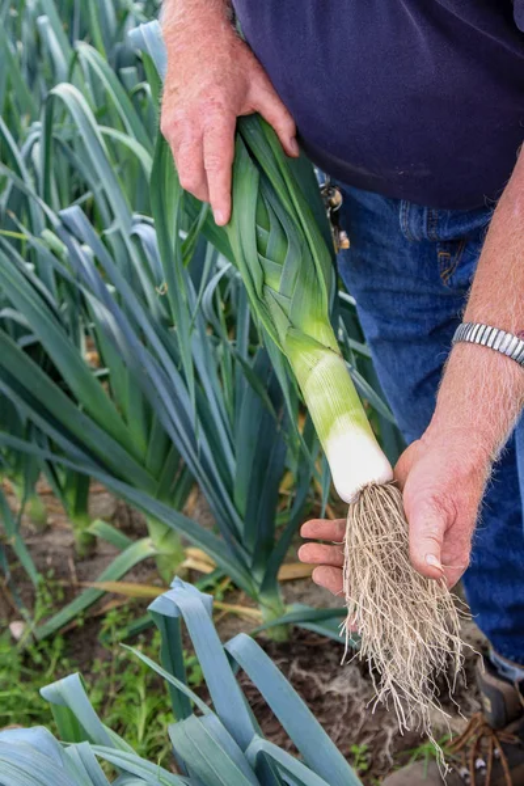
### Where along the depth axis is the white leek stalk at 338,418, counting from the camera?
46.4 inches

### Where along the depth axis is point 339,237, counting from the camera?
55.5 inches

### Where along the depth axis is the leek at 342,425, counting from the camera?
46.2 inches

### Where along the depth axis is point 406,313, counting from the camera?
56.0 inches

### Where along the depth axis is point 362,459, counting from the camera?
45.3 inches

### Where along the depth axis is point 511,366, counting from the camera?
43.2 inches

